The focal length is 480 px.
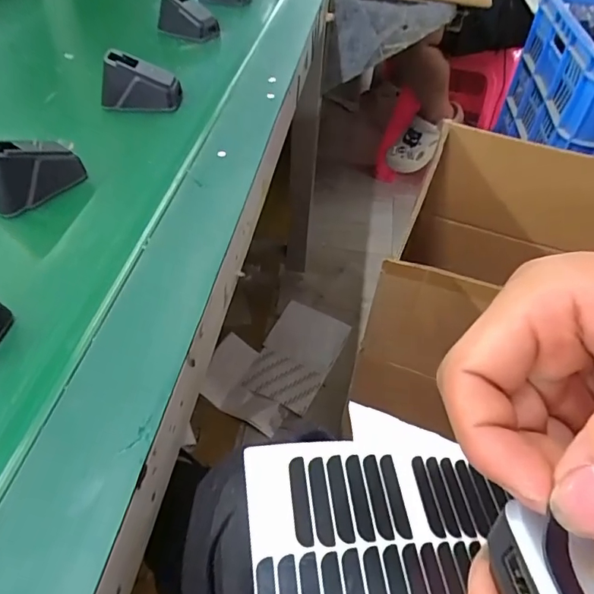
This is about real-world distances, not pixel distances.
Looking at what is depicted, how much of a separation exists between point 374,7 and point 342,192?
827mm

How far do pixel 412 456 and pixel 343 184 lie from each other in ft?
4.829

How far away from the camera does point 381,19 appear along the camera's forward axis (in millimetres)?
786

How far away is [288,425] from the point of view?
1.028 m

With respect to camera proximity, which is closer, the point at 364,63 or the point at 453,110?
the point at 364,63

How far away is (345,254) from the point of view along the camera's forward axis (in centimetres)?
142.4

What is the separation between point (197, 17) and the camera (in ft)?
1.826

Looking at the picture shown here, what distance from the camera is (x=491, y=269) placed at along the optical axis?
2.875ft

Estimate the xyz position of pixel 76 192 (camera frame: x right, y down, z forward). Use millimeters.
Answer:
(-168, -79, 359)

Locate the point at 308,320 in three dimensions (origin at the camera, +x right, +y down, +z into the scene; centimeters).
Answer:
(2.7, 5.7, 117.6)

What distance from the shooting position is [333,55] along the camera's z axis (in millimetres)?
829

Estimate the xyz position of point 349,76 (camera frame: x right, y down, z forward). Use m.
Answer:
(0.096, -0.402, 0.865)

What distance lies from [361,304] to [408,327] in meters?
0.666

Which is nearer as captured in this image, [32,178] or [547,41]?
[32,178]

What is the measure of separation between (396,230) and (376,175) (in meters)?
0.343

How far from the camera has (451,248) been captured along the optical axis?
0.892 meters

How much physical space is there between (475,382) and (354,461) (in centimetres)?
10.8

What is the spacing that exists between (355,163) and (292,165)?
0.737 meters

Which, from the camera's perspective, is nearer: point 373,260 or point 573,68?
point 573,68

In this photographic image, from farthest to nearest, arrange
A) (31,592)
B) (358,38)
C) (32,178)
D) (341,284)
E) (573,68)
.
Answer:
1. (341,284)
2. (358,38)
3. (573,68)
4. (32,178)
5. (31,592)

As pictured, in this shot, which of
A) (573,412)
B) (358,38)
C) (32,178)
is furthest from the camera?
(358,38)

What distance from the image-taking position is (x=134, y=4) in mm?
988

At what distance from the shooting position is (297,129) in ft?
3.164
